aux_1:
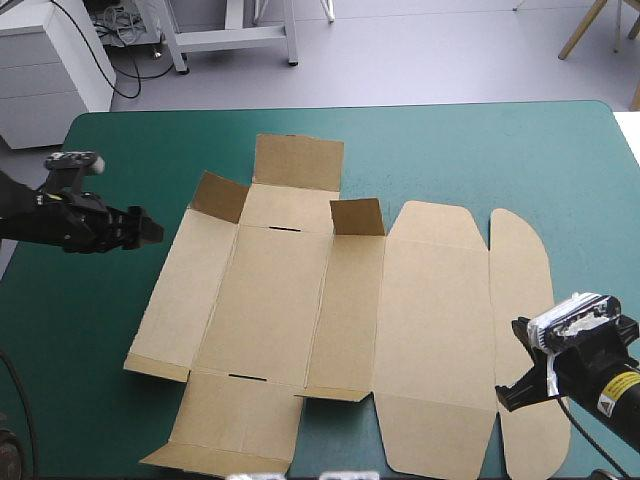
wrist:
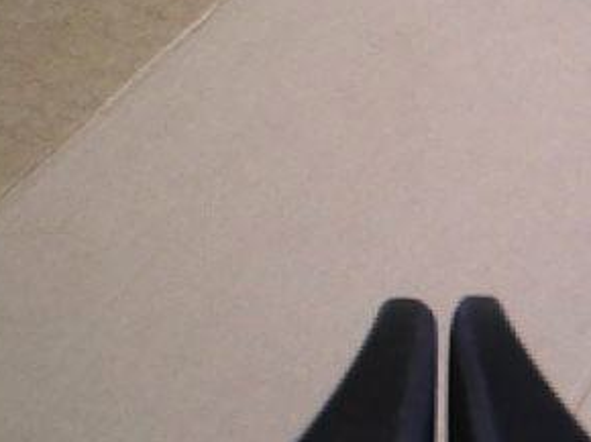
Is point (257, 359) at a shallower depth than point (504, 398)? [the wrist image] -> no
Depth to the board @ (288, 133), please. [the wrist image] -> That's 35.9 cm.
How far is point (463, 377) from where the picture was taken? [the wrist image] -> The camera is 10.0 cm from point (463, 377).
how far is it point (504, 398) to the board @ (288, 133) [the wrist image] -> Looks like 27.0 cm.
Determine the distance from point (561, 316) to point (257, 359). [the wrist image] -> Around 9.9 cm, point to point.
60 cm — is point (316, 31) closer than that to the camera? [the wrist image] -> yes
